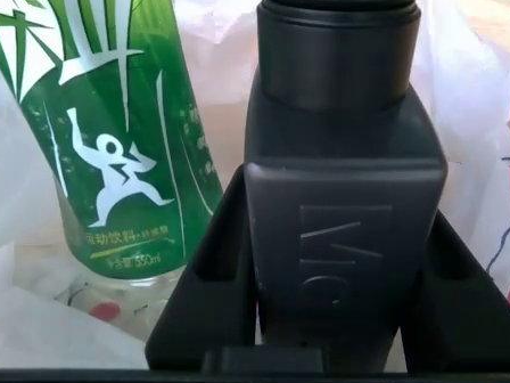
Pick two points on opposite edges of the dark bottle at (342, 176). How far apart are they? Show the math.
Actual size ≈ 3.4 cm
Endpoints: (246, 176), (445, 176)
Apparent size = 445 − 246 = 199 px
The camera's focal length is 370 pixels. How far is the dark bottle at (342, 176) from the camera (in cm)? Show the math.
Depth = focal length × actual size / apparent size = 370 × 3.4 / 199 = 6.3 cm
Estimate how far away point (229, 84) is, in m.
0.220
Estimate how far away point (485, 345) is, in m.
0.066
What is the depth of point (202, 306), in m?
0.071
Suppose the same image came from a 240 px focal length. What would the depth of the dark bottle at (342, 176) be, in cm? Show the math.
Depth = focal length × actual size / apparent size = 240 × 3.4 / 199 = 4.1 cm
